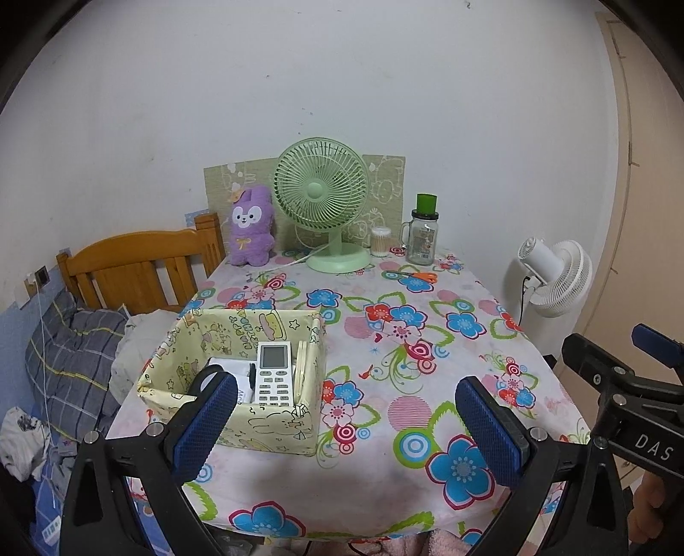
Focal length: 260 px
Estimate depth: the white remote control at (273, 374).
The distance between the lens and the white remote control at (273, 374) is 29.4 cm.
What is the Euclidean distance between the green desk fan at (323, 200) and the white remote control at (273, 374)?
The straight-line distance between the green desk fan at (323, 200) and the white remote control at (273, 374) is 36.6 cm.
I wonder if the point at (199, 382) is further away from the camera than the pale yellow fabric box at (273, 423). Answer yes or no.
yes
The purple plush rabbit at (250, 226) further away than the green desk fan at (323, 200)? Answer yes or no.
yes
